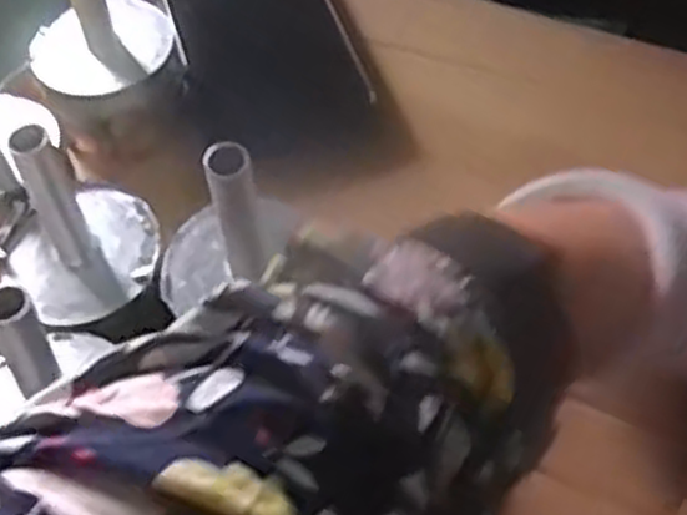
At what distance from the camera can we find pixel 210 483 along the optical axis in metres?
0.184

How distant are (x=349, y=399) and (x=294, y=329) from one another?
0.020 metres

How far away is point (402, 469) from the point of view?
208mm

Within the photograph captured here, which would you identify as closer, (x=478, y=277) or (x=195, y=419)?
(x=195, y=419)

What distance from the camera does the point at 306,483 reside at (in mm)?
198

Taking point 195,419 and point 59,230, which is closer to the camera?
point 195,419

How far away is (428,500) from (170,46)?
0.898 ft

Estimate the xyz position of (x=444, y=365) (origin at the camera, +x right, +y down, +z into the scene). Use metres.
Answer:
(0.021, 0.023, 0.215)

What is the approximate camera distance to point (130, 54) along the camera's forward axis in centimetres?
41.6

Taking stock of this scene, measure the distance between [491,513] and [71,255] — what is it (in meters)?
0.198

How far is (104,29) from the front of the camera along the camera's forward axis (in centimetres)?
41.7

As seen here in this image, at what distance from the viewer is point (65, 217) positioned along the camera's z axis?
0.339m

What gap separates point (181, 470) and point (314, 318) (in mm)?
47

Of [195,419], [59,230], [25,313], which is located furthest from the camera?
[59,230]

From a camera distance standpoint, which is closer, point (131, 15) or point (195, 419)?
point (195, 419)

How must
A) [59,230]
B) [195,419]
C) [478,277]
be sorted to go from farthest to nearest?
[59,230]
[478,277]
[195,419]

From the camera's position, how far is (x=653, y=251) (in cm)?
27.1

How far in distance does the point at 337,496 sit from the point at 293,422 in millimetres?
18

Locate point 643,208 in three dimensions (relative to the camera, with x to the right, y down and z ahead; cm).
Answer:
(8.4, -1.4, 28.6)

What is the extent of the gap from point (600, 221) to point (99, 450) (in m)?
0.156

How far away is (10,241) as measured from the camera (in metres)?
0.364

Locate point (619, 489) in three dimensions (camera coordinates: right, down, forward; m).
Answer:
(0.094, 0.079, 0.351)

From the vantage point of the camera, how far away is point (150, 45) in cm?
42.2
